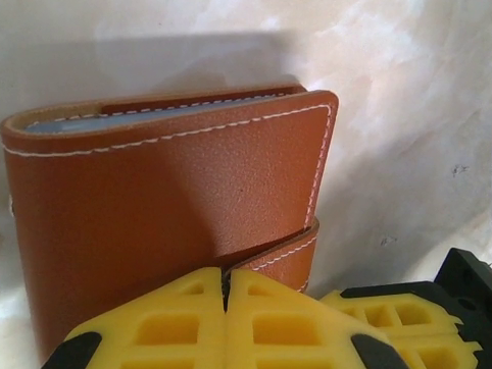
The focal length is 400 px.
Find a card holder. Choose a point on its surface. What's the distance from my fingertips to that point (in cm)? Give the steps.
Where the fingertips would meet: pixel (226, 290), depth ≈ 9.4 cm
Card holder: pixel (138, 192), depth ≈ 7.5 cm
Forward = object depth - fingertip depth = 7.5 - 9.4 = -1.9 cm
Right of the fingertips ≈ -1.7 cm
Down from the fingertips ≈ -2.5 cm
Distance = √(forward² + right² + down²) = √((-1.9)² + (-1.7)² + (-2.5)²) = 3.6 cm
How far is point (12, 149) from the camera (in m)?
0.066
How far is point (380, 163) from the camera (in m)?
0.153
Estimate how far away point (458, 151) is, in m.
0.187
